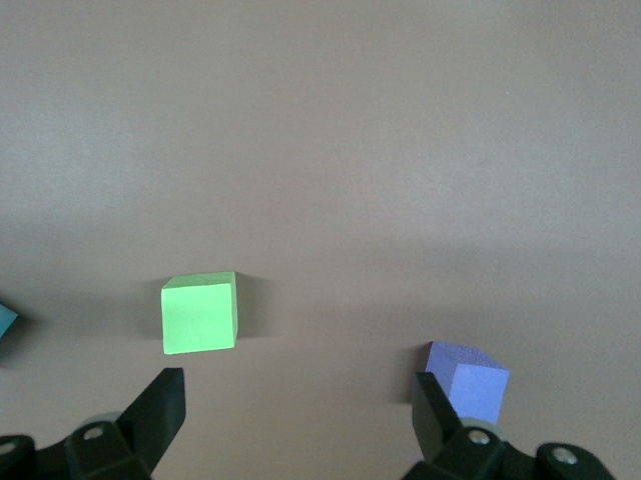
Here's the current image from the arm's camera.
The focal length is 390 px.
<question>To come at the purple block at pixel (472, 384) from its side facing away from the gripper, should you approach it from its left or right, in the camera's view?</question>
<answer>right</answer>
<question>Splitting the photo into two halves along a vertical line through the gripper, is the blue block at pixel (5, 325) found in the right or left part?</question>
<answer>left</answer>
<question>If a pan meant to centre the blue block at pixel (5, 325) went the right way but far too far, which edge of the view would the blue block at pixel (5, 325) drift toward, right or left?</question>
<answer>right</answer>
